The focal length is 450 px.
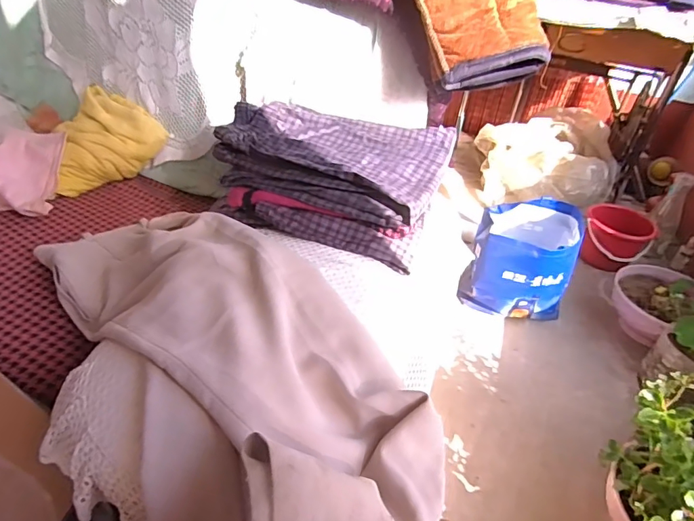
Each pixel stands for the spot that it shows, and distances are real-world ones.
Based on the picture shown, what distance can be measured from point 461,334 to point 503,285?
0.605 feet

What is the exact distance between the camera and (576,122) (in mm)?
2106

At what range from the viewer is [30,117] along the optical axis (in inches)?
40.26

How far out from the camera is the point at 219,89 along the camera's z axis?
0.837 meters

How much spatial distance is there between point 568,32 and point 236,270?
1.841 metres

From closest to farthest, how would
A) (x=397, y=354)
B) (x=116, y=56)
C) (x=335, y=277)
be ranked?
(x=335, y=277) → (x=116, y=56) → (x=397, y=354)

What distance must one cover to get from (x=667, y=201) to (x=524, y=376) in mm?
1013

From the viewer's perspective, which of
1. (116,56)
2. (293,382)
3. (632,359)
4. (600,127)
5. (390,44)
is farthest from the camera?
(600,127)

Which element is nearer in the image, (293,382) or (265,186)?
(293,382)

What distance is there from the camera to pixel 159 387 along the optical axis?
38.9 centimetres

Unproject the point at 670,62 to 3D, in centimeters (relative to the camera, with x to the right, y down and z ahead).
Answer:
(122.3, -75.1, 175.5)

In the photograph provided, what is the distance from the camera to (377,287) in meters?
1.438

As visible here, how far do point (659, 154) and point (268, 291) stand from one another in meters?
2.636

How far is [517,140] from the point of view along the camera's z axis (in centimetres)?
207.8

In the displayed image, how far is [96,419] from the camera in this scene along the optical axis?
0.396 m

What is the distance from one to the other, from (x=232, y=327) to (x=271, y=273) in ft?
0.266

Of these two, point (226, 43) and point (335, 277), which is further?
point (226, 43)

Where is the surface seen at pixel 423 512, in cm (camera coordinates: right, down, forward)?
(5.6, 18.5, 33.4)

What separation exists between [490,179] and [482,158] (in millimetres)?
248

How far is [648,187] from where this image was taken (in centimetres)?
217.5

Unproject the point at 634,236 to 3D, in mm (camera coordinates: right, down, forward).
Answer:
(997, -84, 1609)

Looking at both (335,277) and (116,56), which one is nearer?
(335,277)

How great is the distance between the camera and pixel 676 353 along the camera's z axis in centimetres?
113.7
